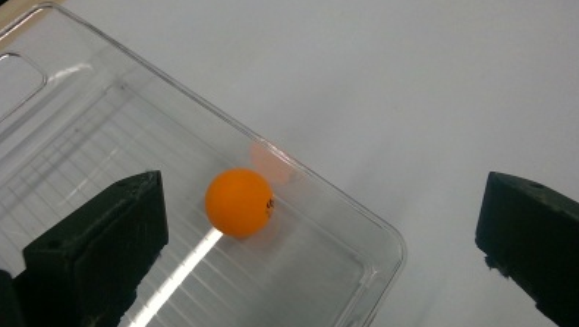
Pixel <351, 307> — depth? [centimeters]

18.9 cm.

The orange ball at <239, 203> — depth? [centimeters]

17.7 cm.

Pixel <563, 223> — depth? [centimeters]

6.5 cm.

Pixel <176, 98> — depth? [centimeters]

26.4 cm.

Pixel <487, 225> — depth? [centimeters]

8.4 cm.

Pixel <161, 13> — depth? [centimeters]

30.7 cm.

